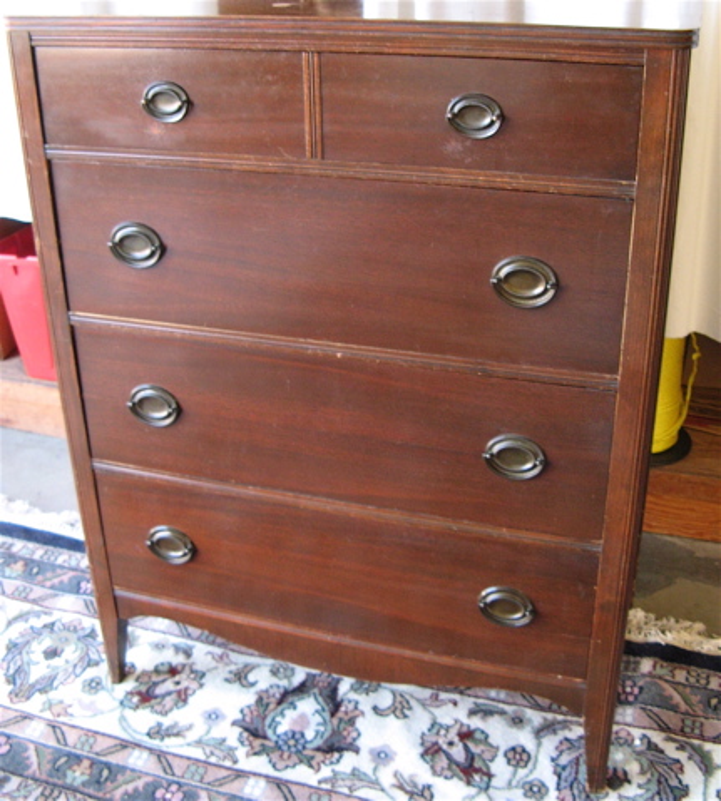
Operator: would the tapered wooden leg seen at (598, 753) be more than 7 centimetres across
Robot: no
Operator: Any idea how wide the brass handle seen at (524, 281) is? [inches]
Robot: 3.5 inches
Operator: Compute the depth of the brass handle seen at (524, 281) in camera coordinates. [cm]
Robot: 197.5 centimetres
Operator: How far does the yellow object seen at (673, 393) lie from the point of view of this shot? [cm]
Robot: 284.2 centimetres
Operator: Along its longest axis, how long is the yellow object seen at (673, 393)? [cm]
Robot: 21.6 centimetres
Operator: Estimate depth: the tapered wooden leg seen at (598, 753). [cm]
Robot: 225.2 centimetres
